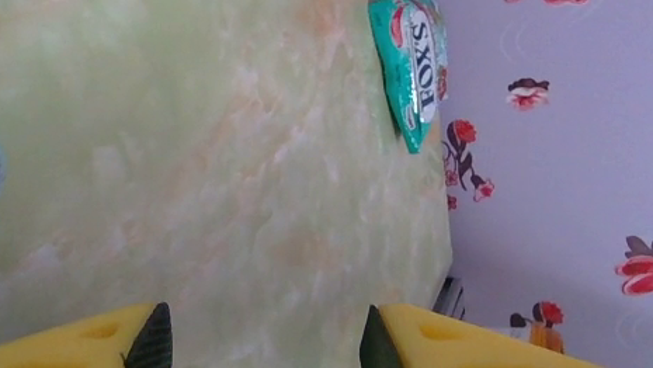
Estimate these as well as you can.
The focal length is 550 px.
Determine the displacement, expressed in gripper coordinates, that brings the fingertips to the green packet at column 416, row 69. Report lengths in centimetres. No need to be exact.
right: 12, then down: 11, then forward: 36
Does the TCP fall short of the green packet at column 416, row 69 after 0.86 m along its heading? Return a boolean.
false
